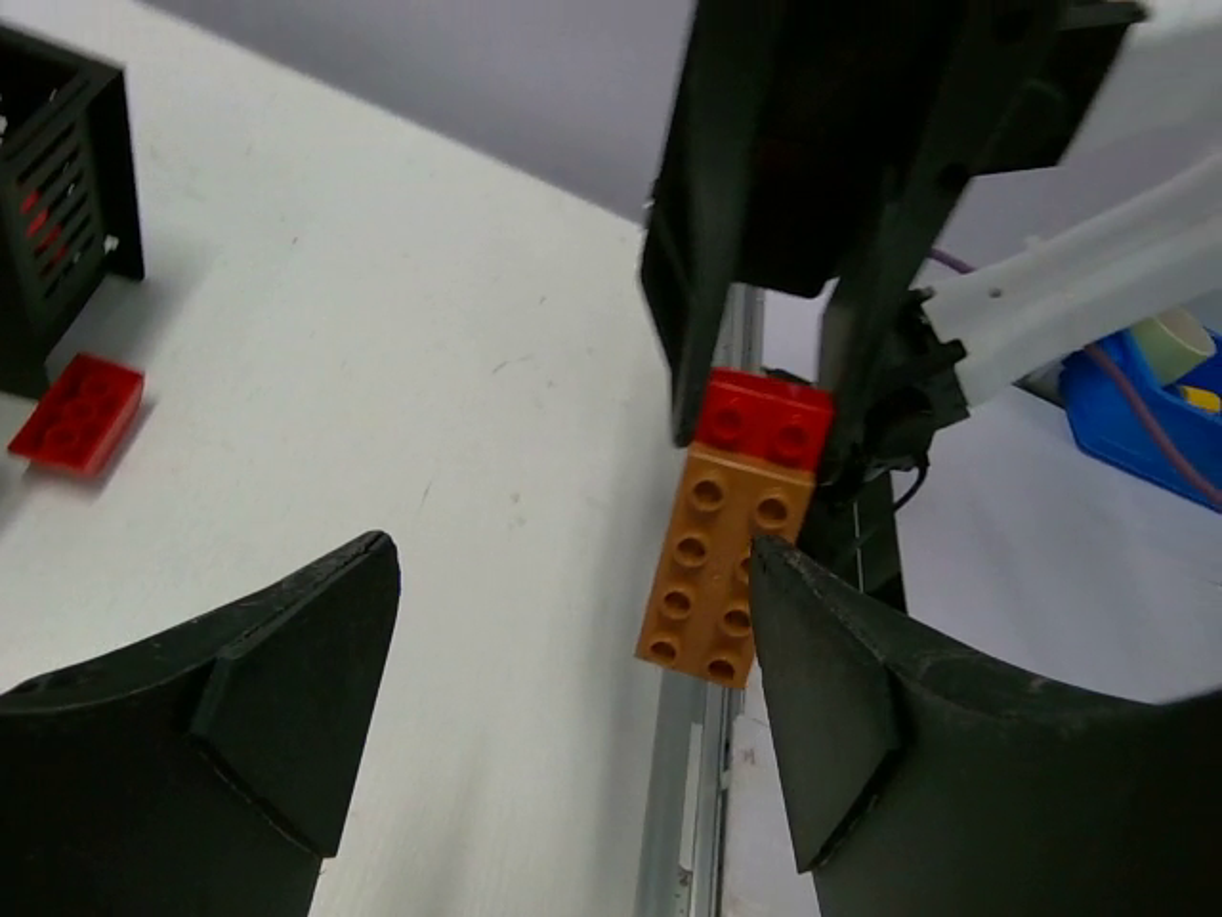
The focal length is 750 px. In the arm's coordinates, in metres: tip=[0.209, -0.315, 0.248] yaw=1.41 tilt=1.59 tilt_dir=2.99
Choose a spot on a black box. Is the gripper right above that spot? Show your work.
Black box: pixel (69, 218)
Spot straight below the gripper: (387, 839)
Gap right in the image ≈ -0.210 m
Gap up in the image ≈ 0.234 m
Image right, in the arm's axes = (cos(yaw), sin(yaw)) = (cos(1.41), sin(1.41)) = (0.160, 0.987)
Image up, in the arm's axes = (-sin(yaw), cos(yaw)) = (-0.987, 0.160)
Move = gap right × image right + gap up × image up = -0.210 × (0.160, 0.987) + 0.234 × (-0.987, 0.160) = (-0.265, -0.170) m
New position = tip + move = (0.209, -0.315) + (-0.265, -0.170) = (-0.056, -0.485) m
Length of the move = √((-0.265)² + (-0.170)²) = 0.315 m
Lined up (within 0.02 m)? 0.315 ≥ 0.02, so no
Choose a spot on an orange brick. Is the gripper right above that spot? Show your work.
Orange brick: pixel (736, 497)
Spot straight below the gripper: (387, 839)
Gap right in the image ≈ 0.044 m
Gap up in the image ≈ 0.030 m
Image right, in the arm's axes = (cos(yaw), sin(yaw)) = (cos(1.41), sin(1.41)) = (0.160, 0.987)
Image up, in the arm's axes = (-sin(yaw), cos(yaw)) = (-0.987, 0.160)
Move = gap right × image right + gap up × image up = 0.044 × (0.160, 0.987) + 0.030 × (-0.987, 0.160) = (-0.023, 0.048) m
New position = tip + move = (0.209, -0.315) + (-0.023, 0.048) = (0.186, -0.267) m
Length of the move = √((-0.023)² + 0.048²) = 0.053 m
Lined up (within 0.02 m)? 0.053 ≥ 0.02, so no
